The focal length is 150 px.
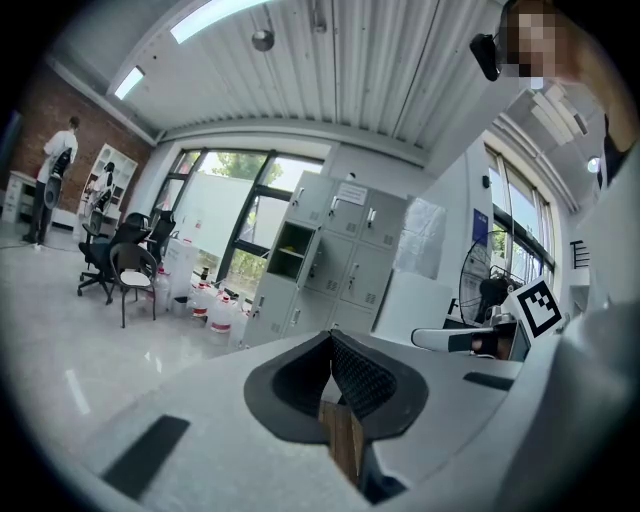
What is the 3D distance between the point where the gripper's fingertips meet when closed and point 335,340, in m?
0.01

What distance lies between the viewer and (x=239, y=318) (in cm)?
129.0

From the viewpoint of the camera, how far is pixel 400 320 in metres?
0.93

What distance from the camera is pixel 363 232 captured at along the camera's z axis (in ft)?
3.53

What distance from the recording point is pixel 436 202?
1.50m

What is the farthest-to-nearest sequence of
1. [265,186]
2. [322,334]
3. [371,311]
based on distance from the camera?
[265,186], [371,311], [322,334]

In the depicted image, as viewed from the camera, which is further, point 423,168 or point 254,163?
point 254,163

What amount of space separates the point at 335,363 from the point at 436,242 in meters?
1.40

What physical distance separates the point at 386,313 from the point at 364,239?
21.29 inches

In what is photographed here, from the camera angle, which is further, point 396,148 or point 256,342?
point 396,148

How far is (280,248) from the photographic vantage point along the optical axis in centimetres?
115.7

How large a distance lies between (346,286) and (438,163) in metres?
1.75

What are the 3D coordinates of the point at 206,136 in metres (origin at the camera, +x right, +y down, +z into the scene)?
(-2.068, -2.105, 1.827)

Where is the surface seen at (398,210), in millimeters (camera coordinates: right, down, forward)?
(570, -355, 1077)

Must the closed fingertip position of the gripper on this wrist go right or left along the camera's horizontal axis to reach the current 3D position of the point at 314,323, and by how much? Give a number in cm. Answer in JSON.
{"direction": "left", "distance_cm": 8.0}

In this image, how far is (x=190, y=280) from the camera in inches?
60.28

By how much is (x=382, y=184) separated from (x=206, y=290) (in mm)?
2308

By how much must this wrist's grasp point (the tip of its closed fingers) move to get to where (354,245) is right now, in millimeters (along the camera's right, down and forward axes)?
(206, -131, 959)

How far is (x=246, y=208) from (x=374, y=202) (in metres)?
1.66

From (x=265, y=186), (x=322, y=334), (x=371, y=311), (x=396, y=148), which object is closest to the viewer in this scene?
(x=322, y=334)

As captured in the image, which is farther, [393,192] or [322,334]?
[393,192]

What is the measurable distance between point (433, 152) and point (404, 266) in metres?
1.44

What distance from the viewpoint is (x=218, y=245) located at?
1947 millimetres

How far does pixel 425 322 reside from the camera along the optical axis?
3.004ft

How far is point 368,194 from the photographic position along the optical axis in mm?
1105

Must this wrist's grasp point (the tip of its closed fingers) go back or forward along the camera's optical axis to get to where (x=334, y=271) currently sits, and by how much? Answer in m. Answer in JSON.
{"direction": "forward", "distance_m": 0.948}

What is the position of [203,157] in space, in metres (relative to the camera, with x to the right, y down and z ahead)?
(-2.349, -1.922, 2.159)
